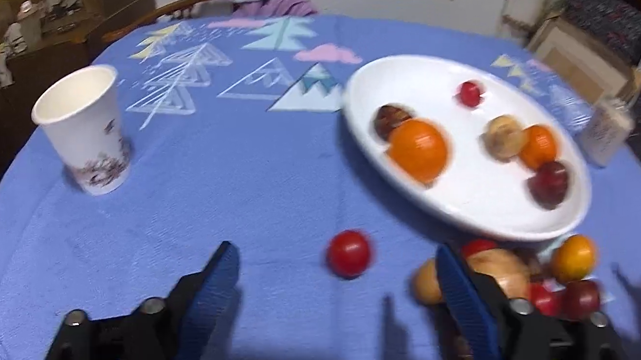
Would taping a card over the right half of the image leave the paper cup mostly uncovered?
yes
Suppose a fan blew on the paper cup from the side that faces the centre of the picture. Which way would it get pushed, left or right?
left
